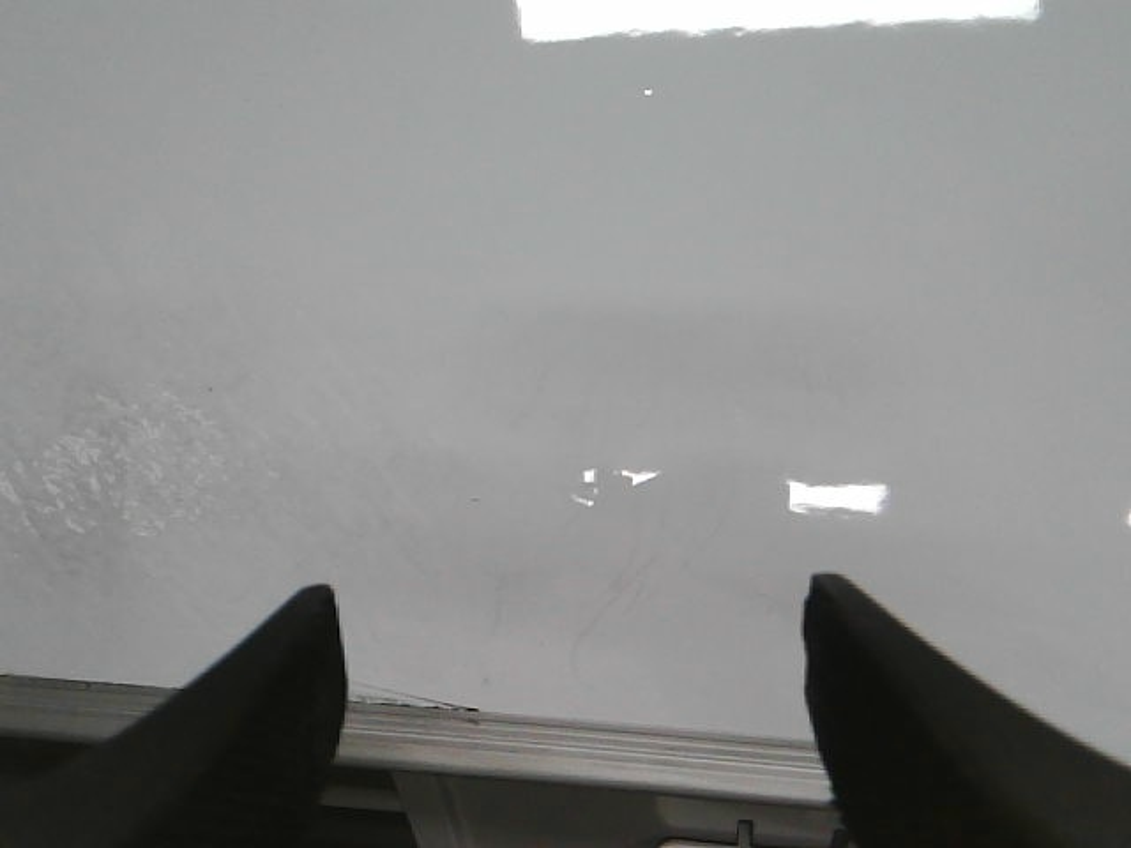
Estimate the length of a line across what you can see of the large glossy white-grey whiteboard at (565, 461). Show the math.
Physical size ≈ 21.6 cm
Endpoints: (565, 43), (565, 716)
Size in the image = 716 − 43 = 673 px
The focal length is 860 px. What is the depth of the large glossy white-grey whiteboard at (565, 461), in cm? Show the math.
Distance = focal length × physical size ÷ size in the image = 860 × 21.6 ÷ 673 = 27.6 cm
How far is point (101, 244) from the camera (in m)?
0.305
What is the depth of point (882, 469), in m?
0.264
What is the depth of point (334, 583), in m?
0.292
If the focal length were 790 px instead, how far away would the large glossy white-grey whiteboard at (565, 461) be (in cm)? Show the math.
Distance = focal length × physical size ÷ size in the image = 790 × 21.6 ÷ 673 = 25.4 cm
